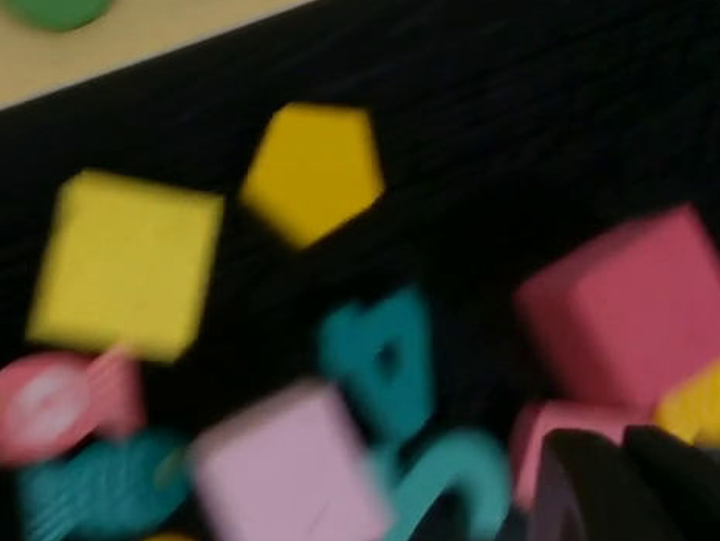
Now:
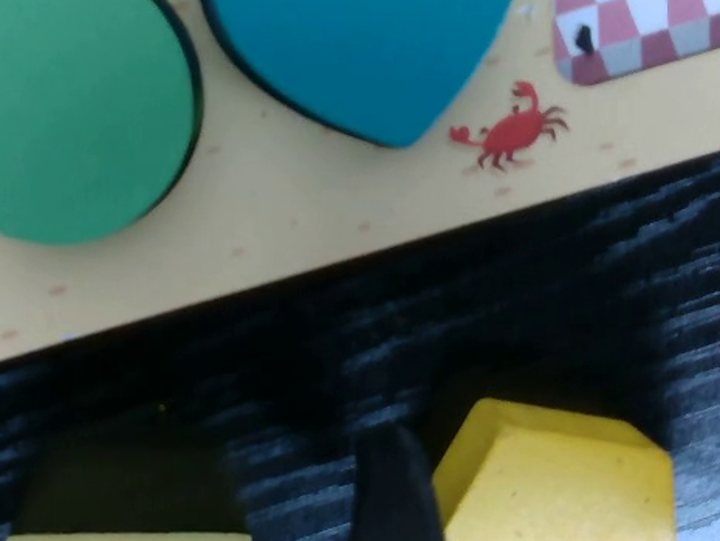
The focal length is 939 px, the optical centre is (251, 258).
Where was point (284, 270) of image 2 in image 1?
[167, 43]
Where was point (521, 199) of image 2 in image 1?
[276, 4]
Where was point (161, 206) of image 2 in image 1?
[104, 14]
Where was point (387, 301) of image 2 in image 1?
[221, 65]
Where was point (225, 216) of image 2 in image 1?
[136, 18]
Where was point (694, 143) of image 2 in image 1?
out of view
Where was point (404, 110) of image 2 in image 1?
out of view
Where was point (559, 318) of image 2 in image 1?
[306, 69]
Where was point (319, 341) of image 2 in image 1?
[189, 88]
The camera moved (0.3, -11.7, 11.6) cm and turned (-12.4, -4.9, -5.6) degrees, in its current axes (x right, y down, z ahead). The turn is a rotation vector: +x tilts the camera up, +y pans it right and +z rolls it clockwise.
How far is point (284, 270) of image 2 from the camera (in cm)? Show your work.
Same point in image 1: (167, 43)
Lens distortion: small
Without the rotation = (167, 43) rotated by (12.4, 4.9, 5.6) degrees = (278, -188)
Parallax in y = -188 - 270 = -458 px
Pixels from centre = -188 - 258 = -446 px
Depth = (focal length × move down - pixels from centre × move ahead) / parallax = (939 × (-11.7) - (-446) × 11.6) / (-458) = (-10986.3 - (-5173.6)) / (-458) = -5812.7 / (-458) = 12.7 cm
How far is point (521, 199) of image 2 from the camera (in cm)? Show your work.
Same point in image 1: (276, 4)
Lens distortion: small
Without the rotation = (276, 4) rotated by (12.4, 4.9, 5.6) degrees = (400, -226)
Parallax in y = -226 - 199 = -425 px
Pixels from centre = -226 - 258 = -484 px
Depth = (focal length × move down - pixels from centre × move ahead) / parallax = (939 × (-11.7) - (-484) × 11.6) / (-425) = (-10986.3 - (-5614.4)) / (-425) = -5371.9 / (-425) = 12.6 cm
